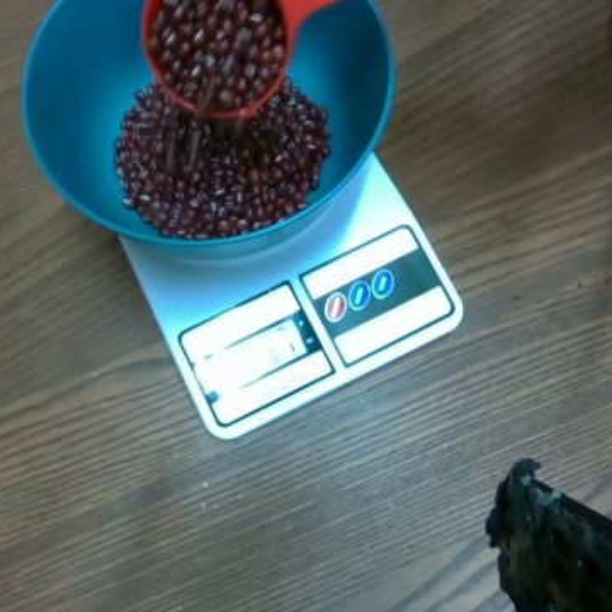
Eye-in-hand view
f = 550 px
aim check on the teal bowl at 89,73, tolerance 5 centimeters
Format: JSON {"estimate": false}
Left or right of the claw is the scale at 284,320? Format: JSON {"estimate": "right"}
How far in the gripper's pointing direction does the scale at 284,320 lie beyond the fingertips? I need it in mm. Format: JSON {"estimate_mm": 193}
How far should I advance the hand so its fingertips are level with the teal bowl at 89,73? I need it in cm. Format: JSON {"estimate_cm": 24.1}
